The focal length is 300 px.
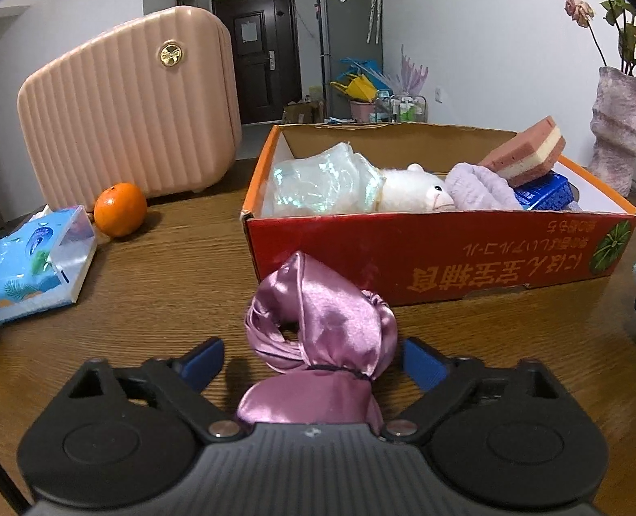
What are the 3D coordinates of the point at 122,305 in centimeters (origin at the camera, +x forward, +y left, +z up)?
(19.8, 15.2, -3.6)

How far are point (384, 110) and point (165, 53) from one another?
1.852m

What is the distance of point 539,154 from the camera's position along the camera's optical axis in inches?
7.30

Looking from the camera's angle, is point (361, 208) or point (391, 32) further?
point (391, 32)

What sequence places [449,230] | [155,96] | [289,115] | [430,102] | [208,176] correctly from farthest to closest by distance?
1. [289,115]
2. [430,102]
3. [208,176]
4. [155,96]
5. [449,230]

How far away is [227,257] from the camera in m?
0.240

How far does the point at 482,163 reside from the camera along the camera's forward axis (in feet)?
0.847

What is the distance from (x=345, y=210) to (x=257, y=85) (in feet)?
15.066

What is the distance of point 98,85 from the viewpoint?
0.765 ft

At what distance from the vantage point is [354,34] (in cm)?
218.0

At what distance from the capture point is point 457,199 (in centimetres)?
21.6

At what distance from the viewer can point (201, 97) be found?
27.2 centimetres

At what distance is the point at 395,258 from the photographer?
15.8 cm

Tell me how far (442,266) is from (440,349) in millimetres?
48

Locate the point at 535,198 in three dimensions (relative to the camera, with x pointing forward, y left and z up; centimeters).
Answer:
(20.4, -18.3, 5.2)

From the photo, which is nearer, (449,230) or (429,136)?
(449,230)

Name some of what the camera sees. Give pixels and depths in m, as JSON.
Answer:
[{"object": "scarf", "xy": [320, 323], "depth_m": 0.116}, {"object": "sponge", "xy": [527, 155], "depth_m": 0.194}, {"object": "suitcase", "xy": [129, 112], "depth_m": 0.263}]

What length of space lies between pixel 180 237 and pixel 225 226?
0.047m
